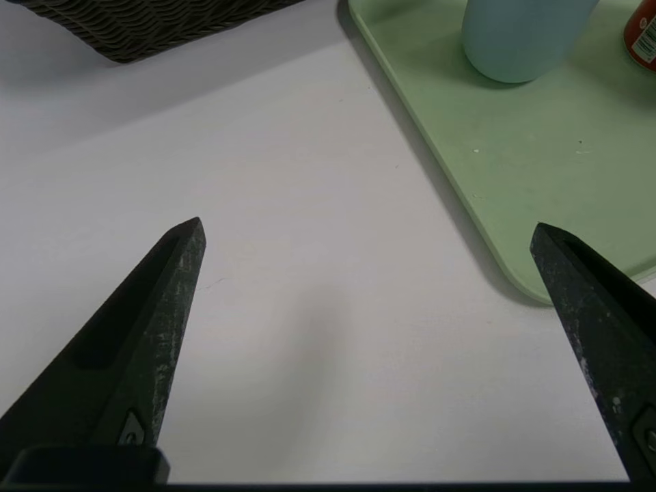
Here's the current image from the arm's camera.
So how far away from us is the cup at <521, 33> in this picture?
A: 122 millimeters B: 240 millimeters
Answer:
B
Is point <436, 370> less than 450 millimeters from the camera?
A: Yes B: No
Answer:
A
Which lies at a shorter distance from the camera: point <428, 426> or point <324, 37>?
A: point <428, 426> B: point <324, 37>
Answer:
A
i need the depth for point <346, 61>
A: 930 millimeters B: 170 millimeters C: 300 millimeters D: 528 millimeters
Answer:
C
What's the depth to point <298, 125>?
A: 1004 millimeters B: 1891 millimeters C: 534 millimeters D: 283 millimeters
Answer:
D
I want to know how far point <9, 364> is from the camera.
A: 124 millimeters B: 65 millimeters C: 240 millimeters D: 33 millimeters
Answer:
C
